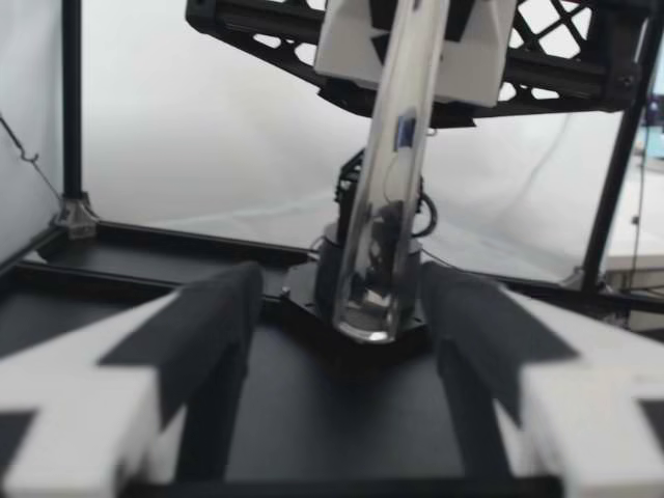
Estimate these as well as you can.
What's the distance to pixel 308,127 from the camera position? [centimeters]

Estimated at 91.4 centimeters.

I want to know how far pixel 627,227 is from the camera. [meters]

Somewhere near 1.125 meters.

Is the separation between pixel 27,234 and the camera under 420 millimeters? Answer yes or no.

No.

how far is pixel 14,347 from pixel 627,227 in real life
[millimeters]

My estimate is 946 millimeters.

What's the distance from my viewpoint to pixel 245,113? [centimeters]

It's roughly 89.4 centimeters from the lens.

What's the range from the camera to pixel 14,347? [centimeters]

That's 58.5 centimeters.

